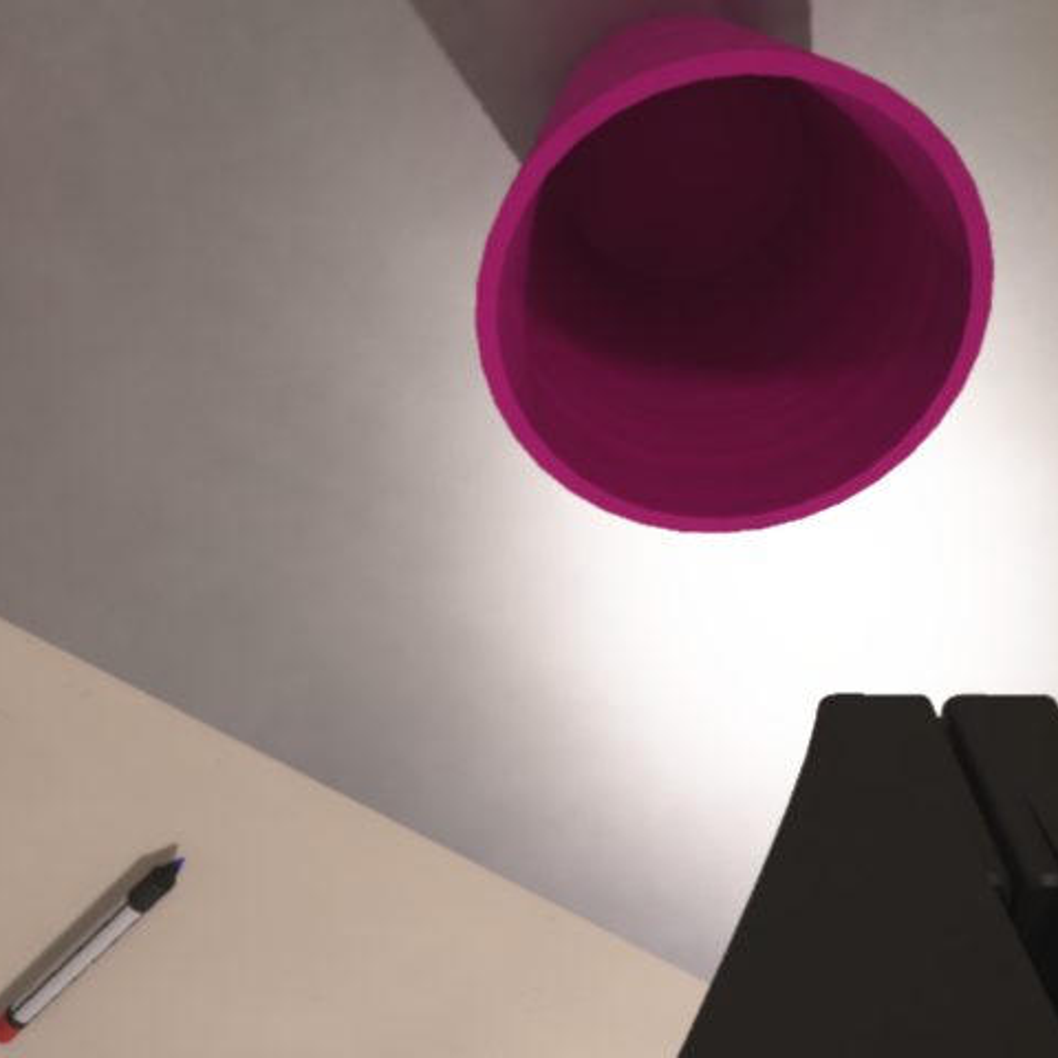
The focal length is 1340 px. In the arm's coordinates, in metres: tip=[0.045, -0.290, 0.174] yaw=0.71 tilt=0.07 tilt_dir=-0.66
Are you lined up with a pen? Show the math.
Pen: at (87, 951)
Where the gripper would land: (693, 160)
Gap right in the image ≈ -0.149 m
Gap up in the image ≈ -0.215 m
Image right, in the arm's axes = (cos(yaw), sin(yaw)) = (cos(0.71), sin(0.71)) = (0.758, 0.652)
Image up, in the arm's axes = (-sin(yaw), cos(yaw)) = (-0.652, 0.758)
Move = gap right * image right + gap up * image up = -0.149 * (0.758, 0.652) + (-0.215) * (-0.652, 0.758) = (0.027, -0.260) m
Target = tip + move = (0.045, -0.290) + (0.027, -0.260) = (0.072, -0.550) m
Distance to move = sqrt(0.027^2 + (-0.260)^2) = 0.261 m
Lined up (within 0.02 m)? 0.261 >= 0.02, so no
